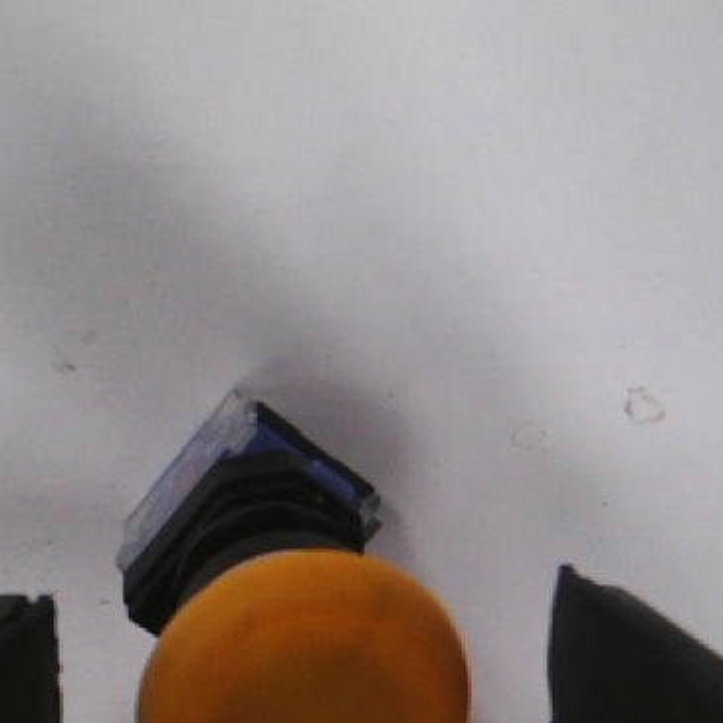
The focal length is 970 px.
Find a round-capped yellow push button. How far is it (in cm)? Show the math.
Location: (304, 698)
Endpoints: (139, 705), (466, 705)
Span in pixels = 466 - 139 = 327 px
Physical span ≈ 3.7 cm
Distance = focal length · physical span / span in pixels = 970 · 3.7 / 327 = 11.0 cm
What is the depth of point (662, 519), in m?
0.198
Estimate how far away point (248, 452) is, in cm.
15.4
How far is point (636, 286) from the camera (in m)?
0.184
